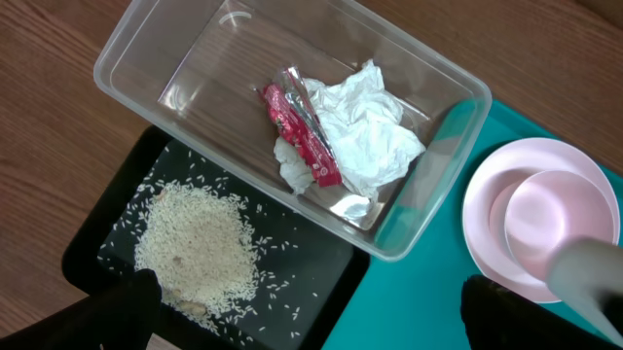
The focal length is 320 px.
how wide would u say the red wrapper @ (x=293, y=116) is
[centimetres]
Approx. 3.9 centimetres

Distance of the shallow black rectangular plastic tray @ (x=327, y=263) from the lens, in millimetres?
Approx. 362 millimetres

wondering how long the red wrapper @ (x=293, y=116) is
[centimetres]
Approx. 12.0 centimetres

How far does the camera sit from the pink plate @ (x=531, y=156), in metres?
Approx. 0.372 metres

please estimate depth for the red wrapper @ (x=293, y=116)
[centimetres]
Approx. 32.4 centimetres

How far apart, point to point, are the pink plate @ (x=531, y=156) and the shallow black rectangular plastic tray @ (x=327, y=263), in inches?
Approx. 10.7 inches

